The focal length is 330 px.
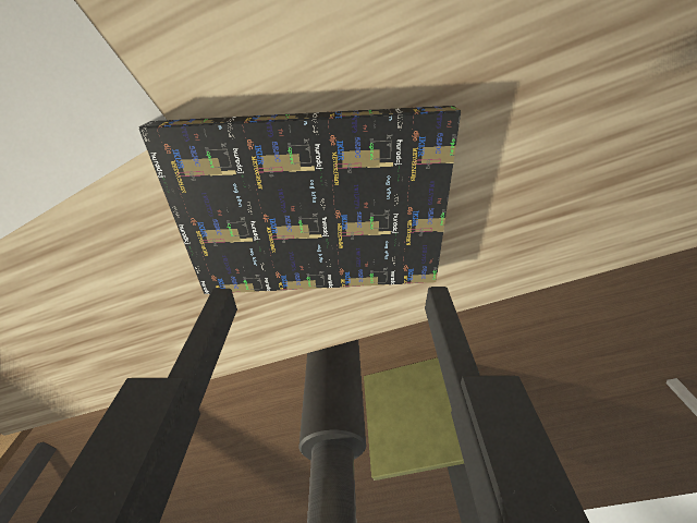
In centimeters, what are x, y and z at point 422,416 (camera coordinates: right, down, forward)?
(34.8, 73.4, 155.0)

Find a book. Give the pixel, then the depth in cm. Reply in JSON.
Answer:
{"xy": [308, 195], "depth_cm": 22.9}

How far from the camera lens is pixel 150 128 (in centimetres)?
20.1

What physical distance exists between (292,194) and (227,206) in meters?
0.048

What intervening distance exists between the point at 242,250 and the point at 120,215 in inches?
3.80

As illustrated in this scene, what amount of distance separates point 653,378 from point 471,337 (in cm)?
125.2

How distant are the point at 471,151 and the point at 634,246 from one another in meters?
0.181

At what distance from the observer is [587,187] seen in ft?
0.819

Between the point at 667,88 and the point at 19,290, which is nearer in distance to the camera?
the point at 667,88

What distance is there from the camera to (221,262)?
0.259 meters

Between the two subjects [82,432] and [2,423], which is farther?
[82,432]

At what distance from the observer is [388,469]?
1427 millimetres

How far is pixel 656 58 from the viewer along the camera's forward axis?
20.1cm

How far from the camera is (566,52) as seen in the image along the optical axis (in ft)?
0.649

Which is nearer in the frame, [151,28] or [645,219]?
[151,28]

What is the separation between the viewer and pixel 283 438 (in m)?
2.222

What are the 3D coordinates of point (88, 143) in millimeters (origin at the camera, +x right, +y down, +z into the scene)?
(-174, -79, 219)

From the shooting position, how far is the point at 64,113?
0.684 ft
